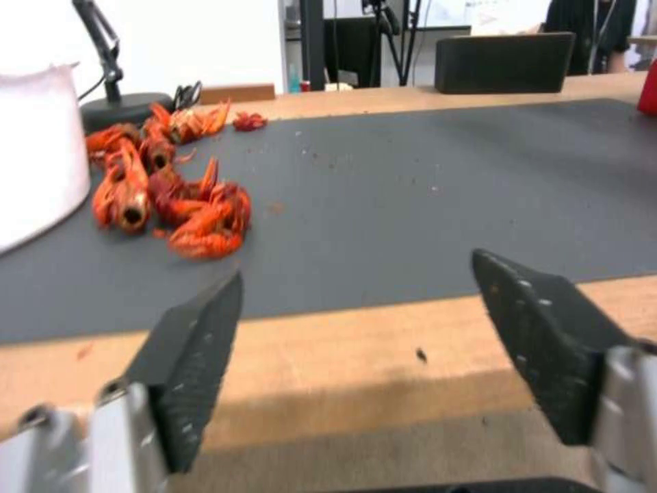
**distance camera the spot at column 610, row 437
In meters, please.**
0.07 meters

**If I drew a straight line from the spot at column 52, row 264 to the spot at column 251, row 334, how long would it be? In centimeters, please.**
16 centimeters

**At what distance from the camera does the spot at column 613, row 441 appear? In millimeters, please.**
72 millimeters

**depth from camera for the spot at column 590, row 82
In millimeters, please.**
688 millimeters

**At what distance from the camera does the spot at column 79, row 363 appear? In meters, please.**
0.16 meters

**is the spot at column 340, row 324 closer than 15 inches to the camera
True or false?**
true

